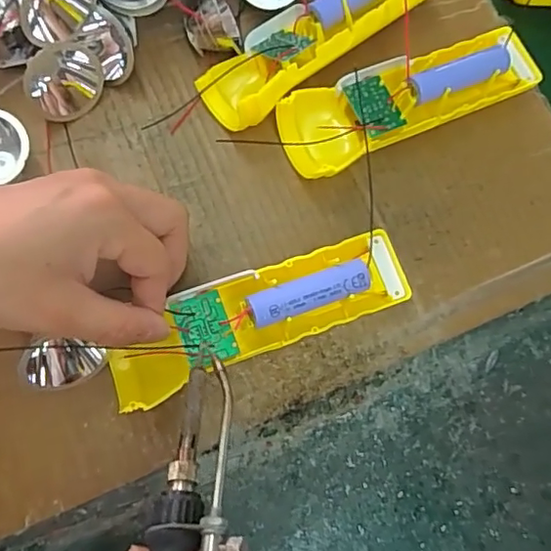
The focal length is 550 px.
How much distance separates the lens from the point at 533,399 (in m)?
0.306

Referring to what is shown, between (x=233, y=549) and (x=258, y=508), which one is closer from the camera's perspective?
(x=233, y=549)

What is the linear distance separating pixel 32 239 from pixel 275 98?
0.500 feet

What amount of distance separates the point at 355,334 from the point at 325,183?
8.9 centimetres

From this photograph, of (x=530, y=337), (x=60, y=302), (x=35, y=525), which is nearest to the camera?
(x=60, y=302)

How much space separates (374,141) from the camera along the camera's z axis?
30.5 cm

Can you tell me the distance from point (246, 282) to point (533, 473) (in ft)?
0.605

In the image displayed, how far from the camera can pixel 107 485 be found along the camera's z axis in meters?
0.282

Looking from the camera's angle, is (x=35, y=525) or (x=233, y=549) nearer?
(x=233, y=549)

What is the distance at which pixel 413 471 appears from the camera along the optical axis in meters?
0.297

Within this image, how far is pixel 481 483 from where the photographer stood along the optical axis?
0.296 metres

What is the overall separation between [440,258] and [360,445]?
11.4cm

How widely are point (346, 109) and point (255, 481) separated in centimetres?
21.1

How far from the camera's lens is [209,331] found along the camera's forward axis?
0.277 metres

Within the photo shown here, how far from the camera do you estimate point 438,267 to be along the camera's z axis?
12.40 inches

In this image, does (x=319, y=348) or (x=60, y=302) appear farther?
(x=319, y=348)

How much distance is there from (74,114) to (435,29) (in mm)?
227

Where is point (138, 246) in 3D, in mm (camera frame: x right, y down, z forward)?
(-58, -12, 236)

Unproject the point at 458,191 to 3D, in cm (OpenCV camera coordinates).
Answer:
(10.8, -4.9, 32.6)

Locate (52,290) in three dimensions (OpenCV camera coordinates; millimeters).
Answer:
(-90, 6, 225)

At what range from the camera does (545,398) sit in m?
0.307

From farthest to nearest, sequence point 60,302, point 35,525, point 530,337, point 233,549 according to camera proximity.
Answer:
point 530,337 > point 35,525 > point 60,302 > point 233,549

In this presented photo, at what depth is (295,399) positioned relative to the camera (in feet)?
0.973
